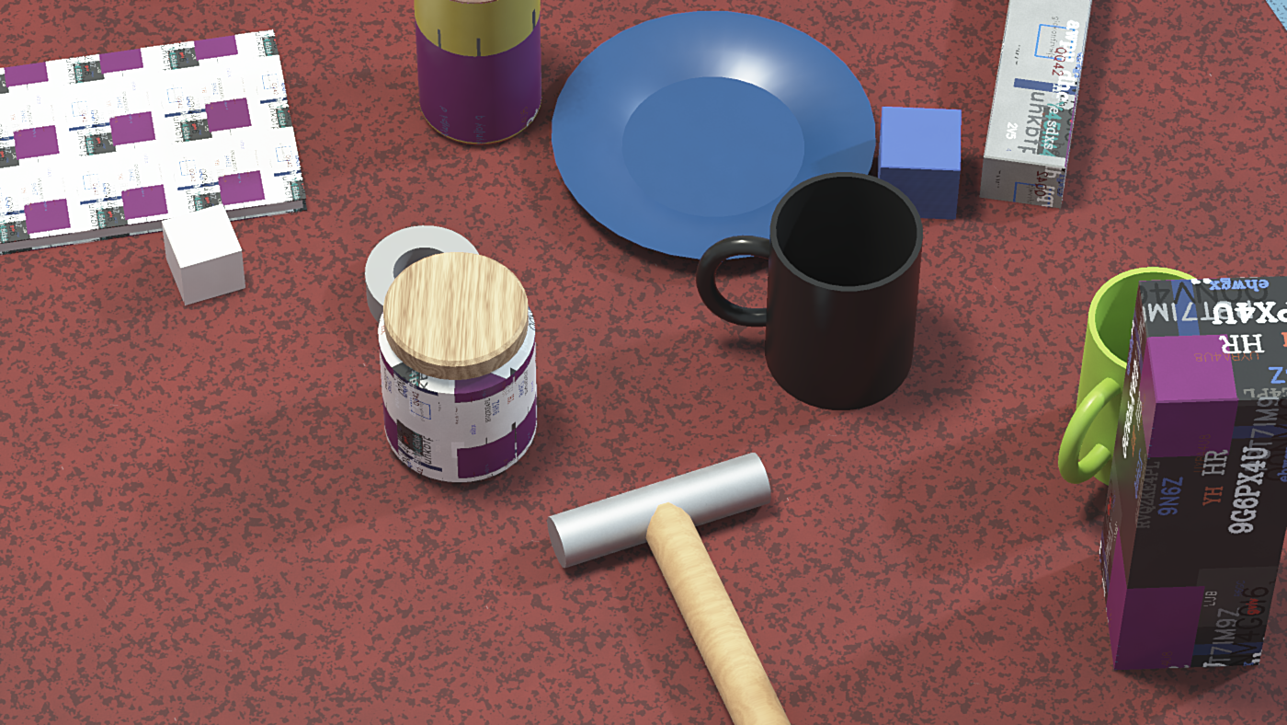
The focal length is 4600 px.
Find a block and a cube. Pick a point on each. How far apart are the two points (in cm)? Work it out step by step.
Block: pixel (203, 254), depth ~ 237.3 cm
Cube: pixel (922, 157), depth ~ 240.3 cm
Difference across the image ~ 37.6 cm
Depth difference = 240.3 - 237.3 = 3.0 cm
Total distance = sqrt(difference across the image**2 + depth difference**2) = sqrt(37.6**2 + 3.0**2) = 37.7 cm
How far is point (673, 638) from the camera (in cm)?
227.0
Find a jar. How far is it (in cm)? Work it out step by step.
Position in the image: (458, 367)
Edges: (455, 252), (460, 481)
Apparent size = sqrt((460 - 455)**2 + (481 - 252)**2) = 229 px
True size ~ 11.8 cm
Distance from the camera = focal length * true size / apparent size = 4600 * 11.8 / 229 = 237.0 cm
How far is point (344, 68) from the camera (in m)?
2.49
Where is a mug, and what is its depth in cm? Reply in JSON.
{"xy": [805, 302], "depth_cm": 229.3}
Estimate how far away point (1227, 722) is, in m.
2.24
